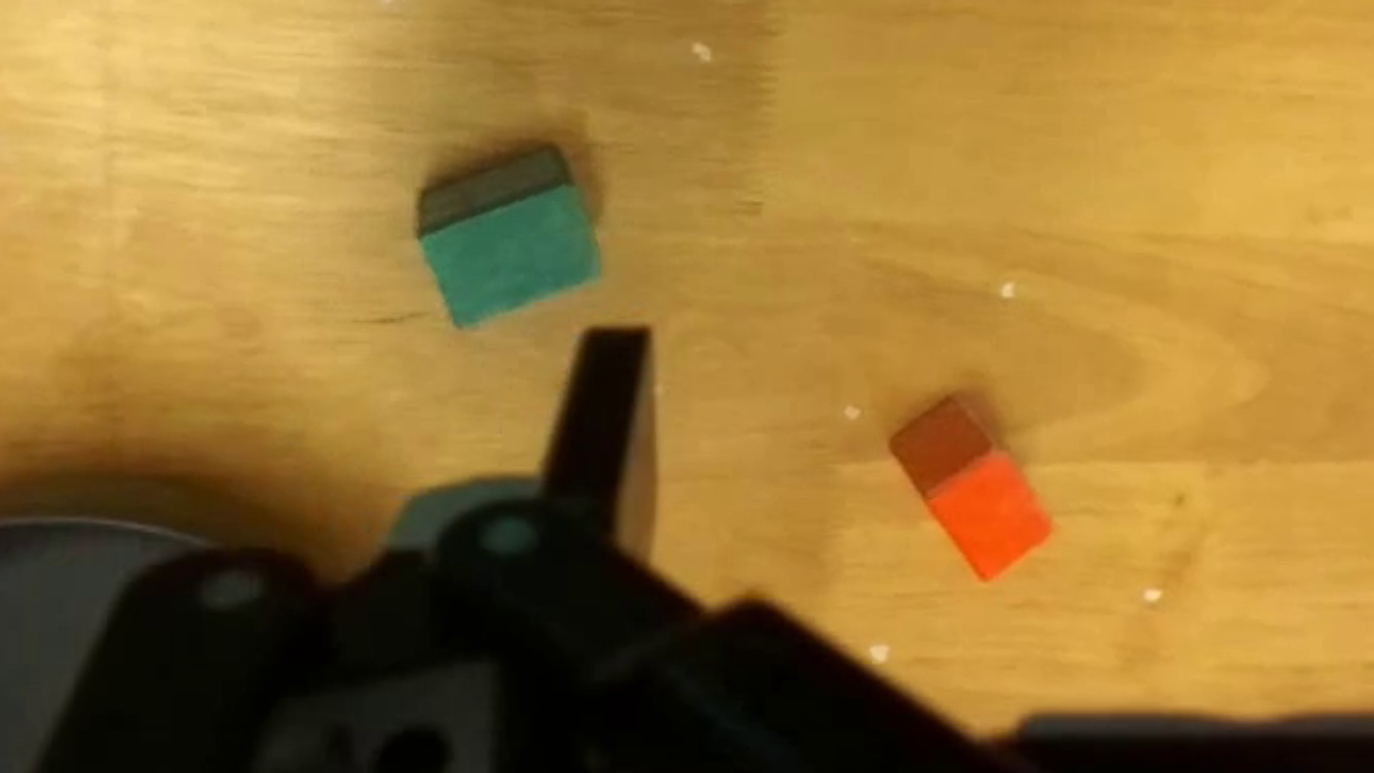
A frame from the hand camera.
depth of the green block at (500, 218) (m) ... 0.372
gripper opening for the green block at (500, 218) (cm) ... 4.0
